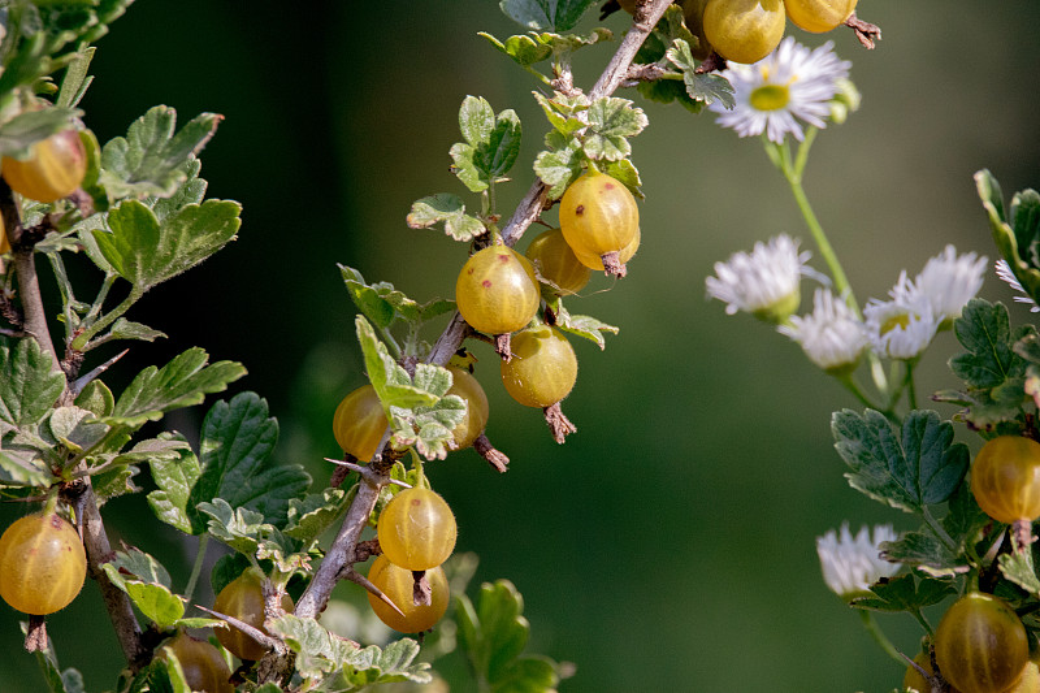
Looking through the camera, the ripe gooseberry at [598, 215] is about 253 mm away.
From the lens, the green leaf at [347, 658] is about 245 mm away.
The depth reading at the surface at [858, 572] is 336 mm.
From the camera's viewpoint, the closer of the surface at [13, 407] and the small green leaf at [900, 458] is the surface at [13, 407].
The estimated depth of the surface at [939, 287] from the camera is 360 mm.
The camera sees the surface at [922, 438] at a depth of 278 mm.
